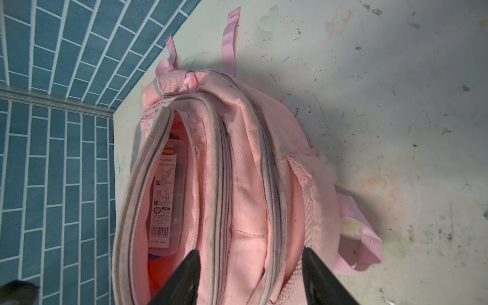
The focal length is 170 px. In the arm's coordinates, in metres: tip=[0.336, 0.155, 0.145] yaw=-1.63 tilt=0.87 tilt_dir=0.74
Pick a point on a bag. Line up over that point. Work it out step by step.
Bag: at (258, 206)
Going straight down, the gripper lands at: (300, 227)
Offset right in the picture ~ -0.030 m
Offset up in the picture ~ 0.017 m
Picture right, in the arm's axes = (cos(yaw), sin(yaw)) = (cos(-1.63), sin(-1.63)) = (-0.059, -0.998)
Picture up, in the arm's axes = (-sin(yaw), cos(yaw)) = (0.998, -0.059)
Move = offset right * picture right + offset up * picture up = -0.030 * (-0.059, -0.998) + 0.017 * (0.998, -0.059) = (0.019, 0.029) m
Target = tip + move = (0.336, 0.155) + (0.019, 0.029) = (0.355, 0.184) m
Length of the move = sqrt(0.019**2 + 0.029**2) = 0.035 m
Lined up already (within 0.02 m)? 0.035 >= 0.02, so no
